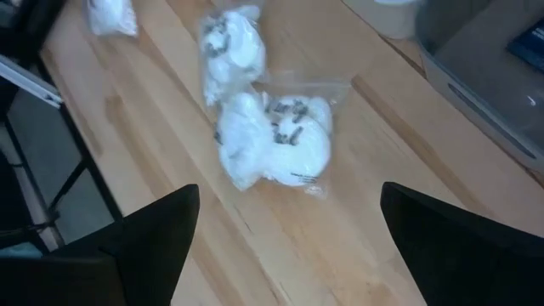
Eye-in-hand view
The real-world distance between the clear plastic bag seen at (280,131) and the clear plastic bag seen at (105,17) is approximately 29 centimeters.
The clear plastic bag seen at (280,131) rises 6 centimeters from the work surface.
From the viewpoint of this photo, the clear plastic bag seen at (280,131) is 24 centimeters away.
